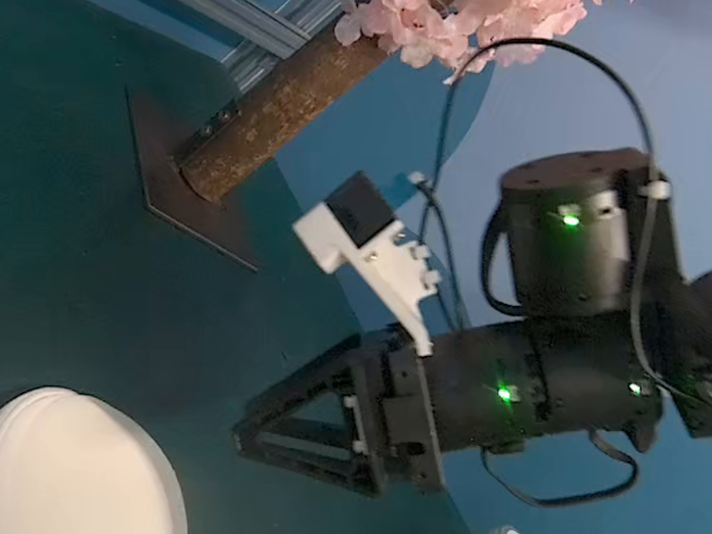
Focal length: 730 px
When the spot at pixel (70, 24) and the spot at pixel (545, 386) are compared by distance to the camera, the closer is the spot at pixel (545, 386).
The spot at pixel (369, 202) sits 36.7 cm from the camera.
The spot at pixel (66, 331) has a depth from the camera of 40.1 cm.
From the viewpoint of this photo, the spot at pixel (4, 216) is 39.7 cm away.
